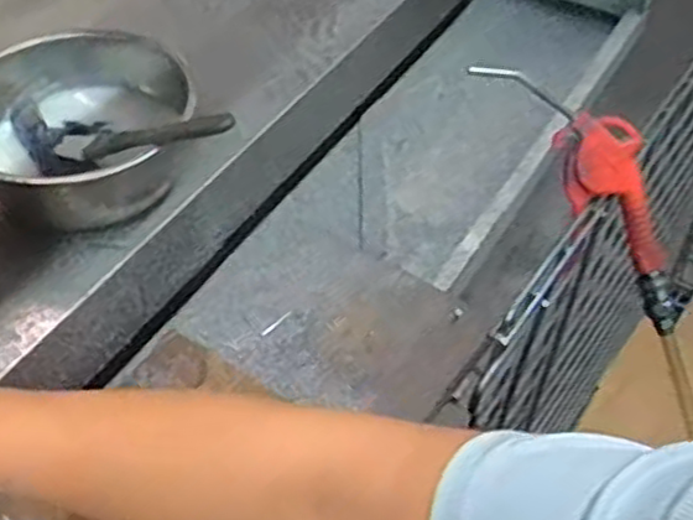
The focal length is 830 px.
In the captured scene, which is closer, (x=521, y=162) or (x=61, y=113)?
(x=61, y=113)

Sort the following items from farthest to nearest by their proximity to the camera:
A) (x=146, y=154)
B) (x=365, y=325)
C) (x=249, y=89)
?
(x=249, y=89) → (x=365, y=325) → (x=146, y=154)

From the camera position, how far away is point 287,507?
0.373m

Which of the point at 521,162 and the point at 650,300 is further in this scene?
the point at 521,162

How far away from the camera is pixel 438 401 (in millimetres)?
615

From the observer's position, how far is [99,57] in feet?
2.262

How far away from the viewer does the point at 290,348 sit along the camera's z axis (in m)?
0.646

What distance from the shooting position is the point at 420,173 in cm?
90.8

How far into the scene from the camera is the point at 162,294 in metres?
0.698

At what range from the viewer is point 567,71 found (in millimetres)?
1141

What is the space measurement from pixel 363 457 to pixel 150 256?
0.355 m

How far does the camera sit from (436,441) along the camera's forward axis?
37.3 cm

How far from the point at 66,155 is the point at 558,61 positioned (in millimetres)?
721

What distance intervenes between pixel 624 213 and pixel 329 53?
33.9 centimetres

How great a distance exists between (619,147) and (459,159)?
317 millimetres

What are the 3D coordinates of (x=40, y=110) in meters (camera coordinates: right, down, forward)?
(-0.258, -0.125, 0.694)

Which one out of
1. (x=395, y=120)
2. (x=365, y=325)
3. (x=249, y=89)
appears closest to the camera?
(x=365, y=325)

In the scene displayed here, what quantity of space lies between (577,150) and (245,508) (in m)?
0.399

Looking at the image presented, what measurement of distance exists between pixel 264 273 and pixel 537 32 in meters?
0.608

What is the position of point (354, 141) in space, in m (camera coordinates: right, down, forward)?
(0.009, -0.133, 0.937)

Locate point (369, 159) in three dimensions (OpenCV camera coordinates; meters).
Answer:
(0.025, -0.111, 0.918)

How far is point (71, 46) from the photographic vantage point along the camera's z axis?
0.689m

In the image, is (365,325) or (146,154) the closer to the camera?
(146,154)
